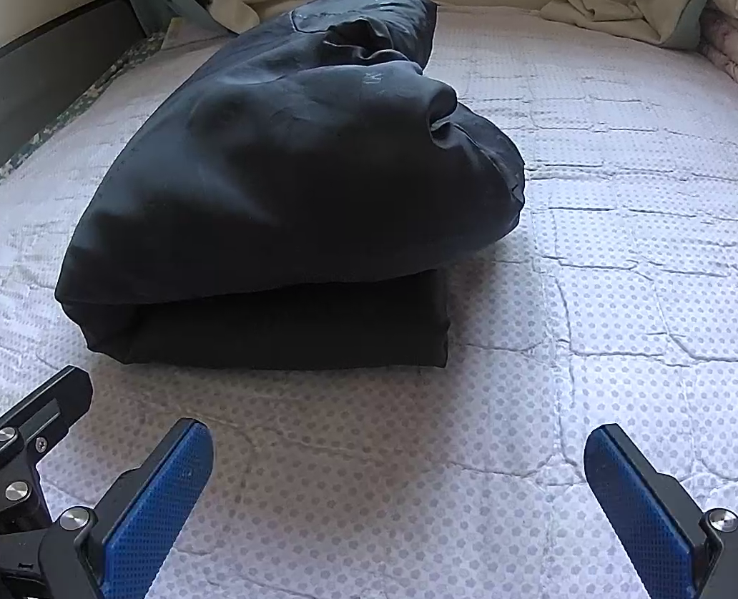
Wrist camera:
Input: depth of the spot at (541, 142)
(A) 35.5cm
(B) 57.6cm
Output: (A)
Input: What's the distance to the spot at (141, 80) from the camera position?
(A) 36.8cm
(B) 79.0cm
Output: (B)
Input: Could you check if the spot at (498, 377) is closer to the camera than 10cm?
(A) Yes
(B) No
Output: (B)
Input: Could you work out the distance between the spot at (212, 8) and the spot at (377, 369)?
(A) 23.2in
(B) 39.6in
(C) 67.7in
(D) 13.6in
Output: (B)
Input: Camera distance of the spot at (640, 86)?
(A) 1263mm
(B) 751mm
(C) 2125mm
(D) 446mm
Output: (D)
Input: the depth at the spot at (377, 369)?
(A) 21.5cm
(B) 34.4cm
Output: (A)
